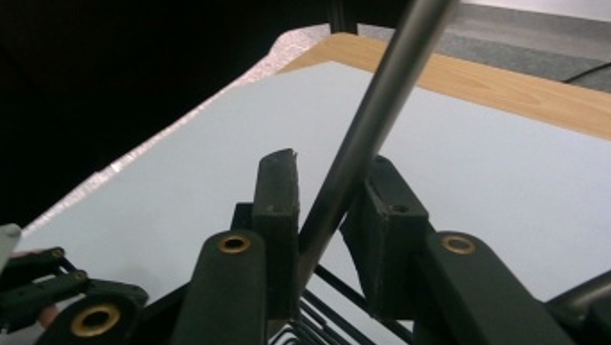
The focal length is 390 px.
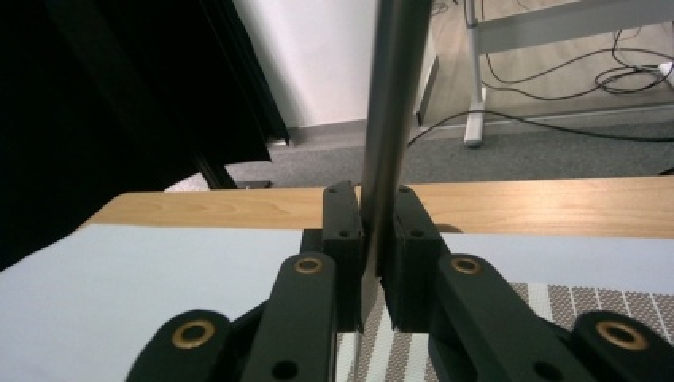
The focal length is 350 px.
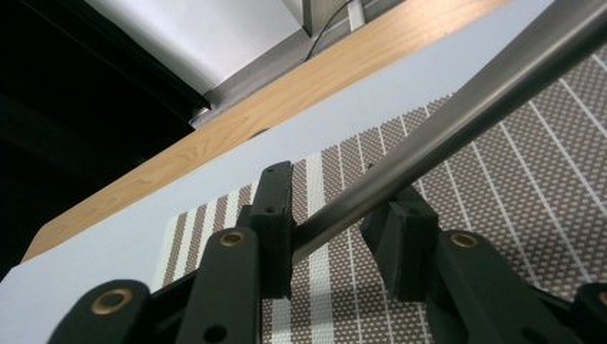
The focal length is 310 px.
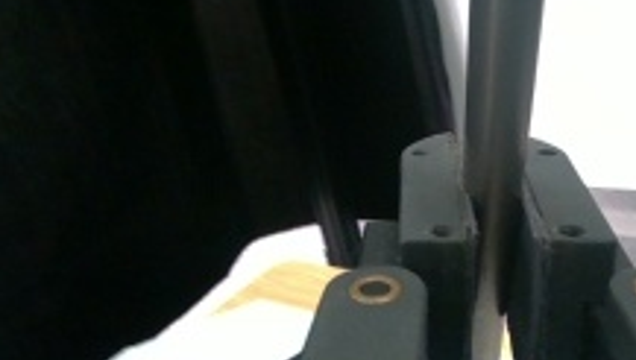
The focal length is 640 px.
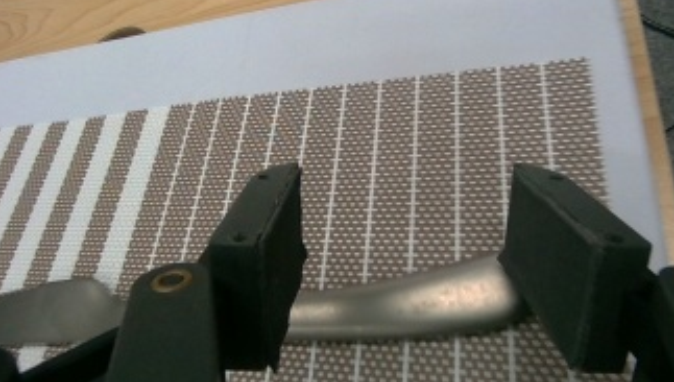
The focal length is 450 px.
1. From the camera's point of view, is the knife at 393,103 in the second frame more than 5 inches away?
No
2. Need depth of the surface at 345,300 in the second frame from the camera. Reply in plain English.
The depth at the surface at 345,300 in the second frame is 3.2 inches.
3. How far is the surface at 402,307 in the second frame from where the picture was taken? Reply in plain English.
Seen from the camera, the surface at 402,307 in the second frame lies at a depth of 3.2 inches.
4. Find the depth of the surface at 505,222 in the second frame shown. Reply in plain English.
Measured from the camera, the surface at 505,222 in the second frame shown is 11.6 inches away.
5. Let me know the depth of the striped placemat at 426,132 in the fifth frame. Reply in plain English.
The depth at the striped placemat at 426,132 in the fifth frame is 5.5 inches.
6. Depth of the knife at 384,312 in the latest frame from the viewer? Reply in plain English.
The camera is separated from the knife at 384,312 in the latest frame by 4.8 inches.
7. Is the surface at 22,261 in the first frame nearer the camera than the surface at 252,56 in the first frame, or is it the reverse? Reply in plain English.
From the camera's viewpoint, the closer of the surface at 22,261 in the first frame and the surface at 252,56 in the first frame is the surface at 22,261 in the first frame.
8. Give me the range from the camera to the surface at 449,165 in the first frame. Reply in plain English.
By my estimate, the surface at 449,165 in the first frame is 12.7 inches from the camera.
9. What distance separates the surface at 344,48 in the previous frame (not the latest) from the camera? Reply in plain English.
From the lens, the surface at 344,48 in the previous frame (not the latest) is about 60.0 inches away.
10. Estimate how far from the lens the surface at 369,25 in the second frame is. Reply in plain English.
The depth at the surface at 369,25 in the second frame is 59.7 inches.
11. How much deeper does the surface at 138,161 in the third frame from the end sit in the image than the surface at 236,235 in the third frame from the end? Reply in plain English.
The difference in camera distance, the surface at 138,161 in the third frame from the end minus the surface at 236,235 in the third frame from the end, is 55.3 inches.
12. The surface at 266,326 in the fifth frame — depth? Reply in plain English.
The camera's distance to the surface at 266,326 in the fifth frame comes out to 3.0 inches.
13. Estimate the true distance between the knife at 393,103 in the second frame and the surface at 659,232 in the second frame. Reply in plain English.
In the real scene, the knife at 393,103 in the second frame and the surface at 659,232 in the second frame are separated by 11.2 inches, point to point.
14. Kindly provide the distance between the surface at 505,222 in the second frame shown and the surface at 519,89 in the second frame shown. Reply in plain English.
distance from the surface at 505,222 in the second frame shown to the surface at 519,89 in the second frame shown is roughly 67.0 inches
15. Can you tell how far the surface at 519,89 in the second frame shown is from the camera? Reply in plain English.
The depth of the surface at 519,89 in the second frame shown is 67.5 inches.
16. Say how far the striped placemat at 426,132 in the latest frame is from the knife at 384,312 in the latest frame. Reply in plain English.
The Euclidean distance from the striped placemat at 426,132 in the latest frame to the knife at 384,312 in the latest frame measures 2.2 inches.
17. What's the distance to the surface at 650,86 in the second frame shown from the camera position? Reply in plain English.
The range from the camera to the surface at 650,86 in the second frame shown is 55.5 inches.
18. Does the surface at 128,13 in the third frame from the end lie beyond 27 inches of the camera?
Yes
